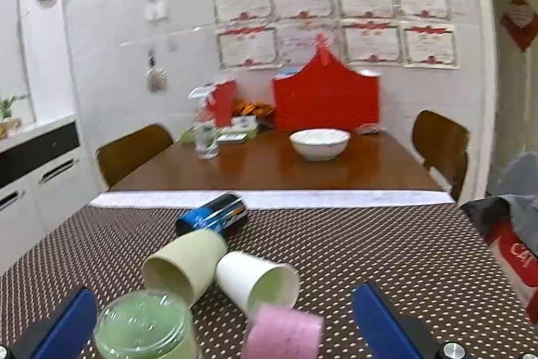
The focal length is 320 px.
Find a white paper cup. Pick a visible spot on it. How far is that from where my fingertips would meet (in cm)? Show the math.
Where the fingertips would meet: pixel (227, 284), depth ≈ 12.9 cm
White paper cup: pixel (253, 281), depth ≈ 32.5 cm
Forward = object depth − fingertip depth = 32.5 − 12.9 = 19.6 cm
Right of the fingertips ≈ 2.8 cm
Down from the fingertips ≈ 5.2 cm
Distance = √(forward² + right² + down²) = √(19.6² + 2.8² + 5.2²) = 20.5 cm
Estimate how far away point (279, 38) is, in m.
1.26
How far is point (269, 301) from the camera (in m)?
0.35
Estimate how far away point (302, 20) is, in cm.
119.9
